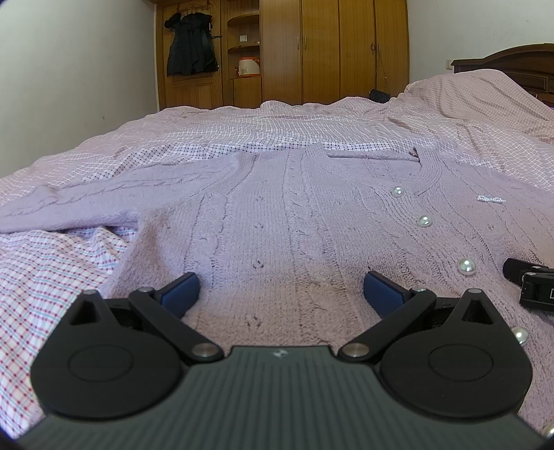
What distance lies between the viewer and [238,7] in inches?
106.13

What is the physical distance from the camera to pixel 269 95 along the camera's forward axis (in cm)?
285.2

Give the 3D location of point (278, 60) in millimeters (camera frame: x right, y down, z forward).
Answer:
(-12, -1971, 2642)

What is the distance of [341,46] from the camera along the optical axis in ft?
8.319

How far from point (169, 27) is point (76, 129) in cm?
230.5

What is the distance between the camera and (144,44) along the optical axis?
2.619 m

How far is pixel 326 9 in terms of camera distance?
2.316 m

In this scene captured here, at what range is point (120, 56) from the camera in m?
2.215

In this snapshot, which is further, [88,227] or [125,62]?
[125,62]

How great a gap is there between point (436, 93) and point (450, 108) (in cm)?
21.3

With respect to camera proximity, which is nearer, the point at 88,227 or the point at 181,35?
the point at 88,227

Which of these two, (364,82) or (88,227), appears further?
(364,82)

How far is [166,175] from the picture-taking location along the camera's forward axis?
1.028 ft

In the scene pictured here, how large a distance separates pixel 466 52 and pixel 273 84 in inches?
88.15

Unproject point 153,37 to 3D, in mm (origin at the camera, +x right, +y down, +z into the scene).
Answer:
(-1891, -2816, 2771)

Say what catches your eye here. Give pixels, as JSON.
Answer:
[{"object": "bed", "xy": [52, 277]}]

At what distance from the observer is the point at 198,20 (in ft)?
8.992

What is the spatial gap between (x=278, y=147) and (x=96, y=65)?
9.624 feet
